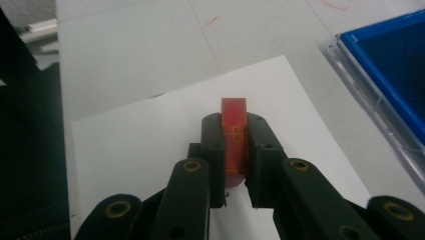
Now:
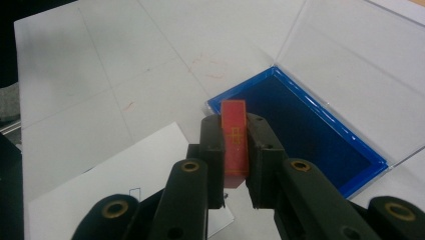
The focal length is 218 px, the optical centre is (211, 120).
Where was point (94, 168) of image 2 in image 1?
[165, 94]
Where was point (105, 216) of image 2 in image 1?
on the gripper
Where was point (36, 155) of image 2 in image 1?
[80, 60]
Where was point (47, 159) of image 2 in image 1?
[96, 69]
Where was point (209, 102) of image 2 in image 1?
[343, 36]
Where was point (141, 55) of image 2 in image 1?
out of view
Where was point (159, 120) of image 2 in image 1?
[258, 48]
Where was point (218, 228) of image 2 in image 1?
hidden
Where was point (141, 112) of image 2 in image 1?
[231, 33]
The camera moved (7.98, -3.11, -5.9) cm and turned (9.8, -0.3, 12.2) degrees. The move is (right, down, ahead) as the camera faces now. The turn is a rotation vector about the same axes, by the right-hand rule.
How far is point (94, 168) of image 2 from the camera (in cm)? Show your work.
In image 1: (165, 94)
Lens distortion: small
Without the rotation = (165, 94) rotated by (-9.8, 0.3, -12.2) degrees = (166, 141)
Disparity in x = 166 - 94 = 72 px
Pixels from centre = 166 - 211 = -45 px
Depth = (focal length · move right - pixels from centre · move ahead) / disparity = (218 · 7.98 - (-45) · (-5.9)) / 72 = (1739.64 - 265.5) / 72 = 1474.14 / 72 = 20.5 cm
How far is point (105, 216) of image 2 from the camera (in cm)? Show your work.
In image 1: it moves with the camera, so can't triangulate
Depth by eye ≈ 5.5 cm
